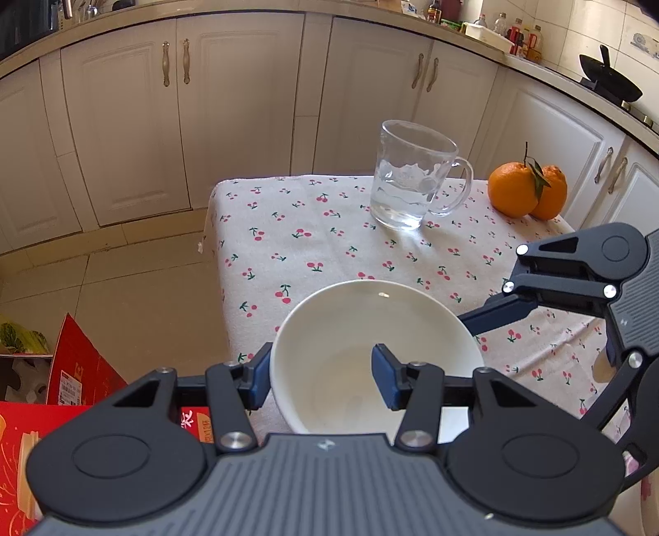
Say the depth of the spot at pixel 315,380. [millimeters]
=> Looks like 159 mm.
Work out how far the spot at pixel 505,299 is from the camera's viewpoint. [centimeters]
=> Roughly 14.9 cm from the viewpoint.
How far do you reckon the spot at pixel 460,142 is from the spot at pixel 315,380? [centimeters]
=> Somewhere around 135.5 cm.
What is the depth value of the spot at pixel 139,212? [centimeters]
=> Roughly 94.2 cm from the viewpoint.
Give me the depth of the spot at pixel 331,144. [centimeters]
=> About 102.7 cm from the camera.
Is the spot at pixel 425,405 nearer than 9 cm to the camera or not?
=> Yes
